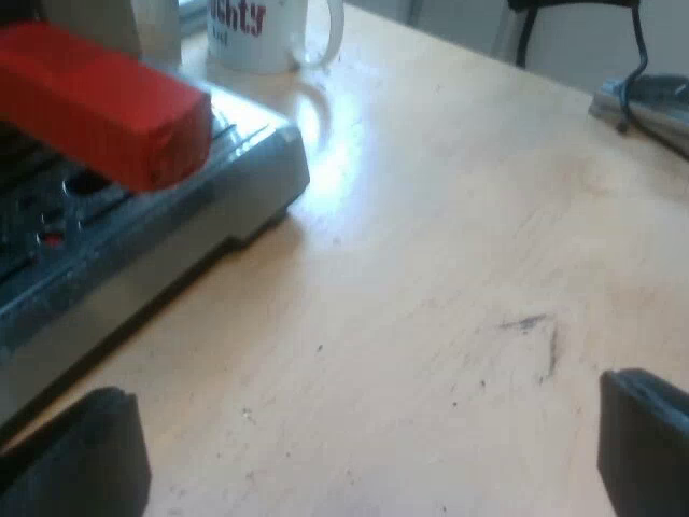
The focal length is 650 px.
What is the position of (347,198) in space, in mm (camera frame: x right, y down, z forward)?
(-4, -50, 427)

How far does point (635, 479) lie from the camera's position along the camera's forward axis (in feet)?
0.348

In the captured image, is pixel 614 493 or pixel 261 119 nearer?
pixel 614 493

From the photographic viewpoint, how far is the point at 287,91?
1.698ft

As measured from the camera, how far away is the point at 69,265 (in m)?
0.274

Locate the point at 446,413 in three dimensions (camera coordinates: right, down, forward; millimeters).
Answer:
(45, 66, 314)

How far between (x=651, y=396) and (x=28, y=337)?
228mm

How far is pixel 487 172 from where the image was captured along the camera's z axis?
47.3 centimetres

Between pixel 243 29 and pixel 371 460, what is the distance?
0.364 metres

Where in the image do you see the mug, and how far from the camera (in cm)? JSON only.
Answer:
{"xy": [269, 32], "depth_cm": 51.6}

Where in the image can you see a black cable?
(628, 106)

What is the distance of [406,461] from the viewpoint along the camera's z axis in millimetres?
292

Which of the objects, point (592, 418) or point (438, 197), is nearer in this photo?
point (592, 418)

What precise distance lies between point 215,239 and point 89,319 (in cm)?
8.6

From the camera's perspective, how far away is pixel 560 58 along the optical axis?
1158 mm

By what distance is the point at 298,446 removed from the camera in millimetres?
290

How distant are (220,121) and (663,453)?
1.047 feet

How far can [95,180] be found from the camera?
321 millimetres

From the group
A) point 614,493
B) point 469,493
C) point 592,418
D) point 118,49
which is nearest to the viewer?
point 614,493
